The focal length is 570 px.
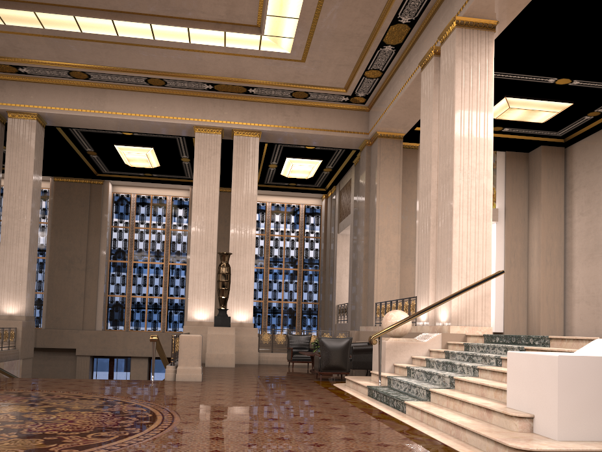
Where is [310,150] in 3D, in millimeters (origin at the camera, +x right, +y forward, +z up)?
(283, 18197, 2301)

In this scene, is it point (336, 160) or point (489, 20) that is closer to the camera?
point (489, 20)

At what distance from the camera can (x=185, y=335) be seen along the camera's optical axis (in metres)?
9.84

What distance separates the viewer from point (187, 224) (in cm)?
2281

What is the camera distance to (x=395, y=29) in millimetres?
12443

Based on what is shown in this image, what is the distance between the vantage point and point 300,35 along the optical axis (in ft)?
42.6

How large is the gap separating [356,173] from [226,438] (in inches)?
556

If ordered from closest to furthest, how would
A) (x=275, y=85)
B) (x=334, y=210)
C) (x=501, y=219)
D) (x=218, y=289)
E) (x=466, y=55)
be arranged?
1. (x=466, y=55)
2. (x=218, y=289)
3. (x=275, y=85)
4. (x=501, y=219)
5. (x=334, y=210)

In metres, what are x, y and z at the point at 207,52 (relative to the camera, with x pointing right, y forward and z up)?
(-2.17, 13.94, 3.98)

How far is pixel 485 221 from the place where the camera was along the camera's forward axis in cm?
970

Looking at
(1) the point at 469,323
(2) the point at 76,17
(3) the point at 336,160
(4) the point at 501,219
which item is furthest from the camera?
(3) the point at 336,160

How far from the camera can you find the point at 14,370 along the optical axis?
13.7 metres

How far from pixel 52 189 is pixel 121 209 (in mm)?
2501

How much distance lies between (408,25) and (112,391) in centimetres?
916

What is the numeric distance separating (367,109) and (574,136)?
18.6ft

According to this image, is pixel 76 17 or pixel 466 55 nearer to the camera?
pixel 466 55

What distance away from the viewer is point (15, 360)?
45.1 ft

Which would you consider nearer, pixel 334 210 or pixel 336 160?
pixel 336 160

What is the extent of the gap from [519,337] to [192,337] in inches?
211

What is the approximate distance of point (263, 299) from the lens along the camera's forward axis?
22686 millimetres

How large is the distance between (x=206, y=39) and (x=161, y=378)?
13.0 m

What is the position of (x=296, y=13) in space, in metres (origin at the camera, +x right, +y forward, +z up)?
(-0.09, 12.17, 4.24)

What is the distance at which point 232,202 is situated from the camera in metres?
15.7
